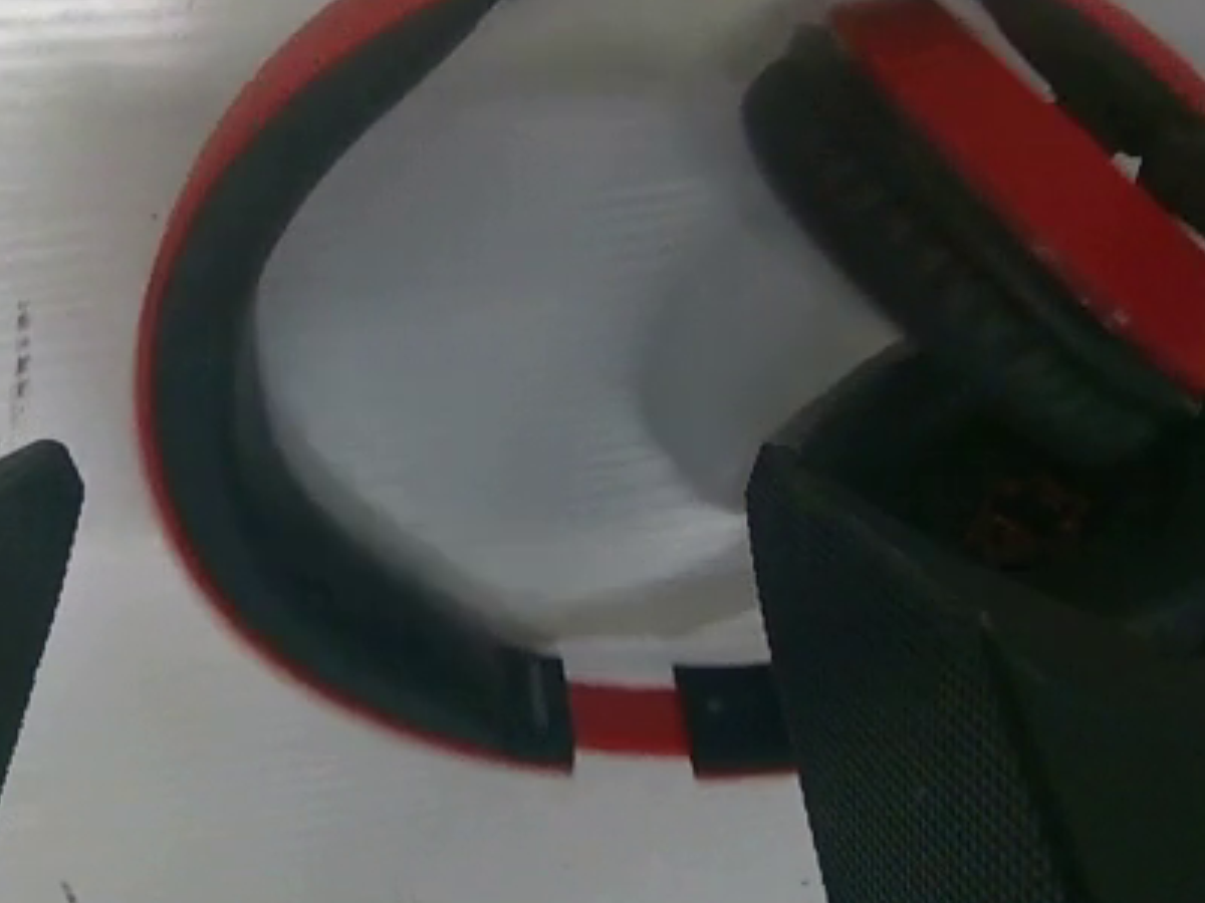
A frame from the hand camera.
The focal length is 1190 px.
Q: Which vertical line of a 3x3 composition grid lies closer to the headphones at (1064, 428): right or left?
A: Right.
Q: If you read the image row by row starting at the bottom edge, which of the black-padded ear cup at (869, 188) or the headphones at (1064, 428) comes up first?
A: The headphones.
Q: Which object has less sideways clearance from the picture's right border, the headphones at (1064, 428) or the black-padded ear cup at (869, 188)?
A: The headphones.
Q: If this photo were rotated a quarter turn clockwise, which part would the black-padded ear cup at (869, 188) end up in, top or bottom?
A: Bottom.
